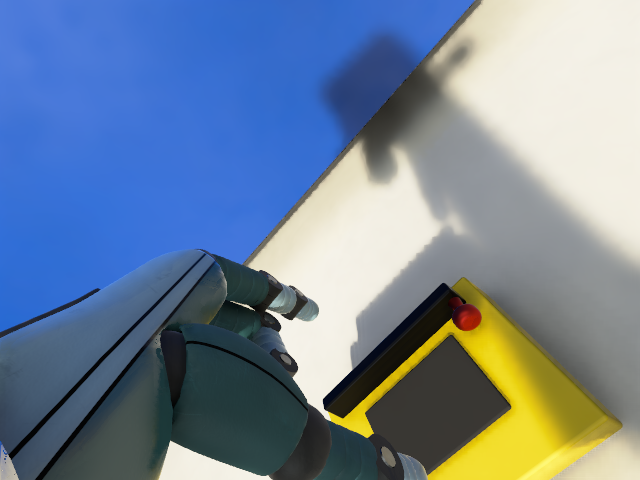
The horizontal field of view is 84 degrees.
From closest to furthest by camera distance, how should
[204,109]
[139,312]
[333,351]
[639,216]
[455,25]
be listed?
1. [139,312]
2. [639,216]
3. [204,109]
4. [333,351]
5. [455,25]

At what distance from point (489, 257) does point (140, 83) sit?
0.962 feet

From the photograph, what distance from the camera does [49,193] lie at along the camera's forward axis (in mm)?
295

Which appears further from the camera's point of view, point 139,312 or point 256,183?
point 256,183

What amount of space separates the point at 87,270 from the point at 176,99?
0.195m

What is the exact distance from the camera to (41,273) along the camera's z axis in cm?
33.6

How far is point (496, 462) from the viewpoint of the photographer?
0.578 feet

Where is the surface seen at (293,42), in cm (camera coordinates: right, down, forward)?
(-2.1, -15.7, 28.2)

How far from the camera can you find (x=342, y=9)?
278 millimetres

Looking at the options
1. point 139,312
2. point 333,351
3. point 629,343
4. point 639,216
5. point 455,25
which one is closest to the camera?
point 139,312

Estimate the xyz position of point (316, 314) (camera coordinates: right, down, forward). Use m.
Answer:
(-0.002, 0.037, 0.177)

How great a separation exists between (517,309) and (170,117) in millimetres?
297

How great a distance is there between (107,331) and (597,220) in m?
0.268

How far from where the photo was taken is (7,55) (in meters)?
0.236

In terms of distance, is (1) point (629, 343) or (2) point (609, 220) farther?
(2) point (609, 220)

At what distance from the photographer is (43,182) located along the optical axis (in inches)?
11.37

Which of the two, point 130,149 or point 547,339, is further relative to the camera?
point 130,149

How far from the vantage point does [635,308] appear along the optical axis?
19.3 cm

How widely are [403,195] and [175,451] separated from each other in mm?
422

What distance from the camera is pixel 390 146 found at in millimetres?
400

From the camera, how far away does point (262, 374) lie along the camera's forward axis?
7.9cm

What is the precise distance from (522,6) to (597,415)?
1.207ft

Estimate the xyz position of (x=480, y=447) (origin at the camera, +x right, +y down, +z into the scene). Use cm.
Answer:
(8.3, 10.8, 18.4)
